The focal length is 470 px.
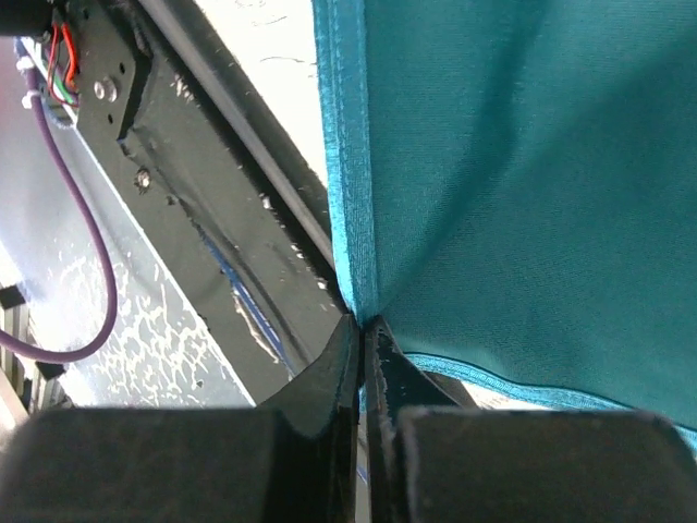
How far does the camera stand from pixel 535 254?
148mm

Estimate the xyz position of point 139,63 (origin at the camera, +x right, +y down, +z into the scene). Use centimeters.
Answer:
(-11.3, -10.7, 25.9)

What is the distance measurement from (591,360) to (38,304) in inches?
24.85

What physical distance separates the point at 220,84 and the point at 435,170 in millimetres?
140

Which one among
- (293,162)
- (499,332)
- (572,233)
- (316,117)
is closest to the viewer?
(572,233)

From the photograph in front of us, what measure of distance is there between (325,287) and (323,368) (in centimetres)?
13.4

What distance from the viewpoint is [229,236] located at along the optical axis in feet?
0.89

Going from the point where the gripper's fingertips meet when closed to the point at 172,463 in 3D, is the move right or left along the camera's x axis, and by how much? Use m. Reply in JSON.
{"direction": "left", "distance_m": 0.017}

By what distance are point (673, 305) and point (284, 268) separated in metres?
0.17

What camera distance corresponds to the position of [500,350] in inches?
6.54

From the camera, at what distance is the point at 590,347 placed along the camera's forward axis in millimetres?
154

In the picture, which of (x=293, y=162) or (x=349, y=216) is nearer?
(x=349, y=216)

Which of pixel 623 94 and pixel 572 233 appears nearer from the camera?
pixel 623 94

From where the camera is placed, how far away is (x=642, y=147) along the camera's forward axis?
12.1cm

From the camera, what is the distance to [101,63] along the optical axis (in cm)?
27.9

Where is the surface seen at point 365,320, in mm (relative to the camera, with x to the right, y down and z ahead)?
(5, 17, 134)

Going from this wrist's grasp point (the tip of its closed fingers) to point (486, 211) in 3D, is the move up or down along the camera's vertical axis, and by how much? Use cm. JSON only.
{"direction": "up", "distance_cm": 3.6}

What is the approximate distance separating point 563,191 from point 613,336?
0.05 meters

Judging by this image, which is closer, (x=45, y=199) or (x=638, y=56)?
(x=638, y=56)

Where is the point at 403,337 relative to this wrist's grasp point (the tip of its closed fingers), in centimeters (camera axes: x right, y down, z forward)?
(1.5, 0.7, 1.8)

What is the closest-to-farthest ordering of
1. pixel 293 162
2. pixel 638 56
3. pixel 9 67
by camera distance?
pixel 638 56, pixel 293 162, pixel 9 67

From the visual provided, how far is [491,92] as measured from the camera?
5.18 inches

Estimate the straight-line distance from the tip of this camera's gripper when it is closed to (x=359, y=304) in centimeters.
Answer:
1.8

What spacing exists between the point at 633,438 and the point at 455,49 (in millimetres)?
119

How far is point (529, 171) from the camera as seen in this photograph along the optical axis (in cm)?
13.8

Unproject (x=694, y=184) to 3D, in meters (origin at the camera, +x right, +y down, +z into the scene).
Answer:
(0.091, -0.020, 0.119)

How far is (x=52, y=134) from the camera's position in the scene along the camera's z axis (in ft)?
1.25
